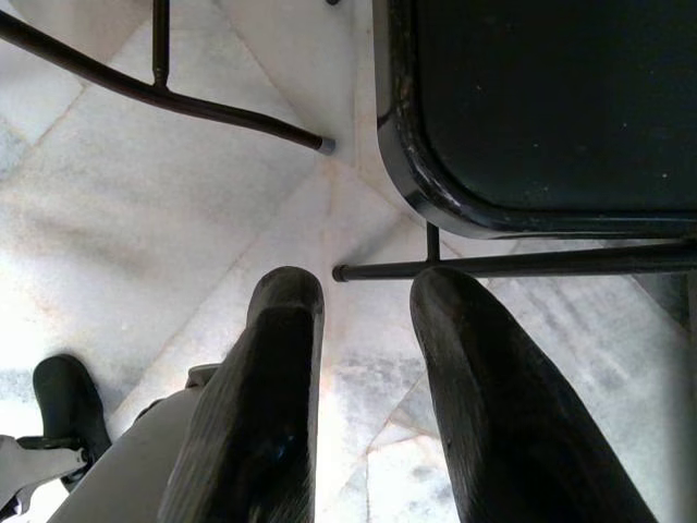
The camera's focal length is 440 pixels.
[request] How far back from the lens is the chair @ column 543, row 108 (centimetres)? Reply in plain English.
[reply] 25.0cm from the camera.
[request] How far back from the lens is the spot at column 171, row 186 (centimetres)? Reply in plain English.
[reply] 61.6cm from the camera.
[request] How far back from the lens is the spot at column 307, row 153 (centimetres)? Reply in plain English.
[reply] 62.5cm from the camera.
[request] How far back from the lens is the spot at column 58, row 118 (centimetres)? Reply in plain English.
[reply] 60.9cm from the camera.
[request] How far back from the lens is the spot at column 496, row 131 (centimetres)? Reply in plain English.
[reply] 24.8cm from the camera.
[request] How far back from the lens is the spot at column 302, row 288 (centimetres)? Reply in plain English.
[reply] 8.6cm from the camera.
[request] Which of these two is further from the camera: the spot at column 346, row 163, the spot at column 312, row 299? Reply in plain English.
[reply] The spot at column 346, row 163 is deeper.
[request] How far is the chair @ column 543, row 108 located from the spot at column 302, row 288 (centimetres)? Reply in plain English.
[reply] That's roughly 22.2cm.
